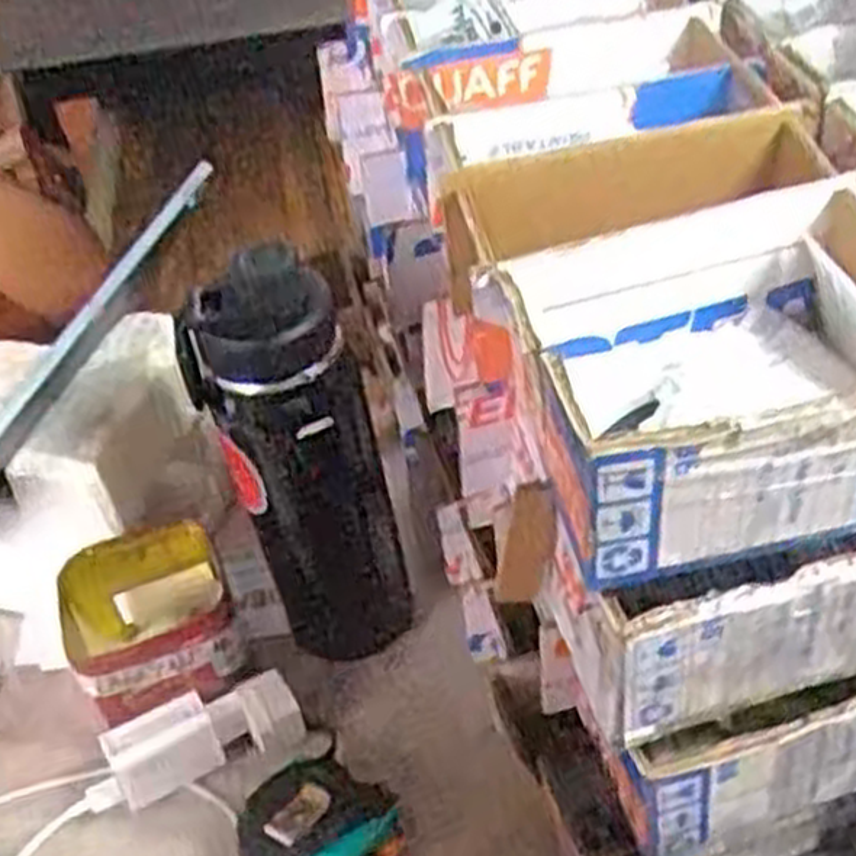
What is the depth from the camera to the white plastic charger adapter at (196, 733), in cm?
66.1
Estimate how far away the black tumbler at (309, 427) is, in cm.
68.0
